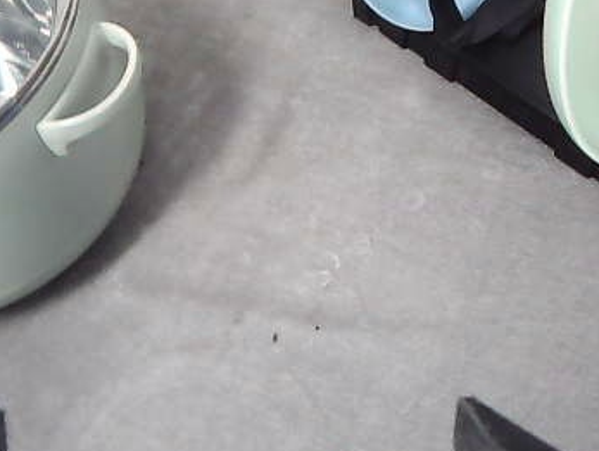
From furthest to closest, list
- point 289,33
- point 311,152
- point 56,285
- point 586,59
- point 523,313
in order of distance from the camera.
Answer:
1. point 289,33
2. point 311,152
3. point 56,285
4. point 523,313
5. point 586,59

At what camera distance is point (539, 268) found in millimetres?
438

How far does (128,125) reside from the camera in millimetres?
437

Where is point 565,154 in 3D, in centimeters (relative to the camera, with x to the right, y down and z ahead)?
(15.2, -4.1, 46.8)

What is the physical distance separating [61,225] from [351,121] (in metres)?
0.20

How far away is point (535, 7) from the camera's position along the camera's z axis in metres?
0.52

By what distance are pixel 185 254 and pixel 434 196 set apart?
0.15 m

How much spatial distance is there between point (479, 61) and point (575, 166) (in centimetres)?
8.7

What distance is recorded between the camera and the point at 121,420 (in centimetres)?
41.4

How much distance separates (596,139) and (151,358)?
261mm

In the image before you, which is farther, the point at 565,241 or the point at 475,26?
the point at 475,26

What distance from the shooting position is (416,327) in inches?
16.79

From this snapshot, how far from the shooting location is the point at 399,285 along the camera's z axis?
44.1 cm

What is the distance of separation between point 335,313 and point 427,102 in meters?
0.16

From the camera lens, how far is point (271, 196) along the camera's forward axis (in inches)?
19.03

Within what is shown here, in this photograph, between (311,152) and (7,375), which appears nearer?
(7,375)

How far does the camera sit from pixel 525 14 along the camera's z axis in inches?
20.32

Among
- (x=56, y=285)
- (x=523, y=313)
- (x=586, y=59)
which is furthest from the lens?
(x=56, y=285)

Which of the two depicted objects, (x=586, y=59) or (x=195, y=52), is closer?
(x=586, y=59)

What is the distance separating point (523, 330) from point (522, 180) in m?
0.10

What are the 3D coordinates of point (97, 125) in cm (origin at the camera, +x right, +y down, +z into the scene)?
(-9.9, -4.9, 37.8)

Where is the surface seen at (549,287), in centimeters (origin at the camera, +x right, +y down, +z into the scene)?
(13.3, 3.3, 43.2)

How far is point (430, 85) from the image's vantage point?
51.6cm
